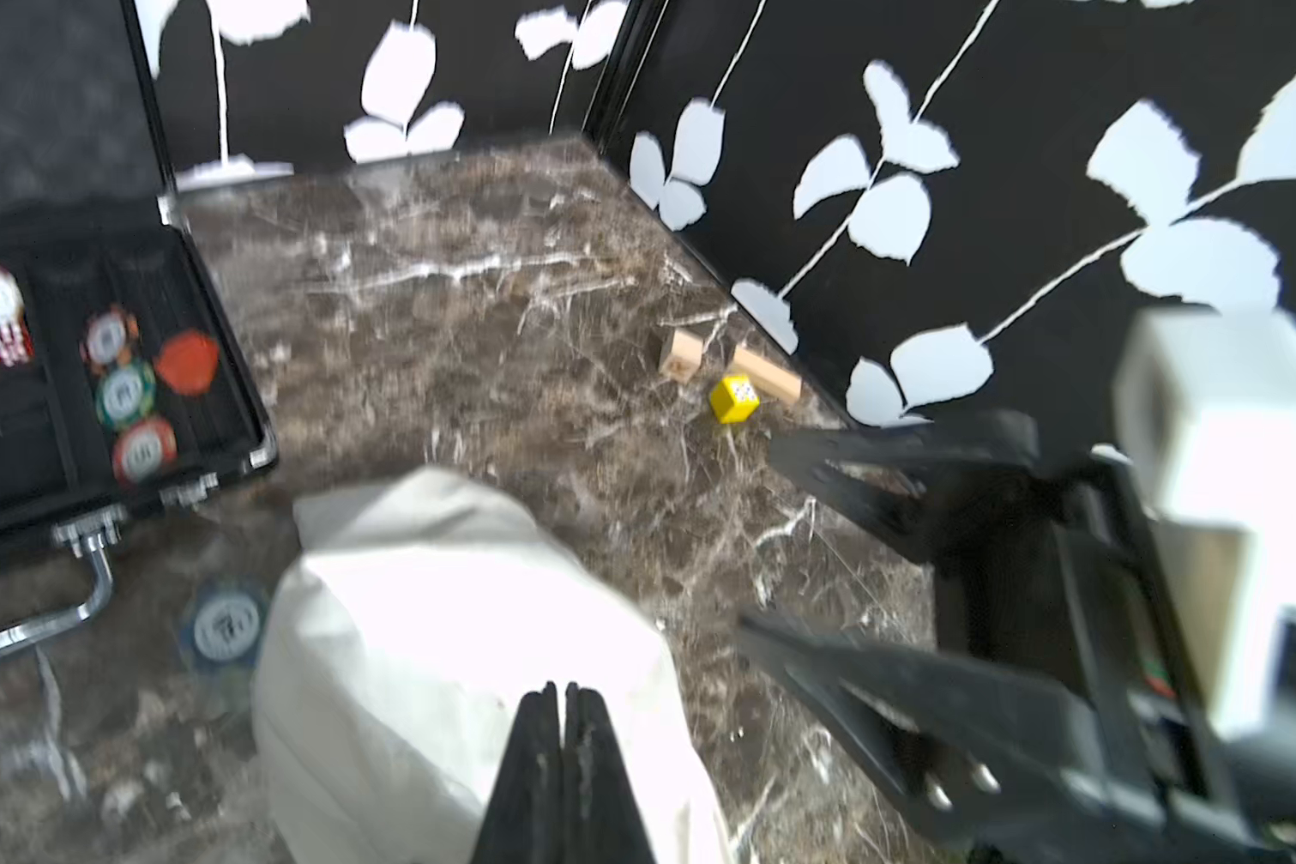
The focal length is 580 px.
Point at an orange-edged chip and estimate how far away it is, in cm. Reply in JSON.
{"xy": [191, 354], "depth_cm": 38.7}
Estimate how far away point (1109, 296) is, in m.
0.478
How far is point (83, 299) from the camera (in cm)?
38.7
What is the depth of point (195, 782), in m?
0.281
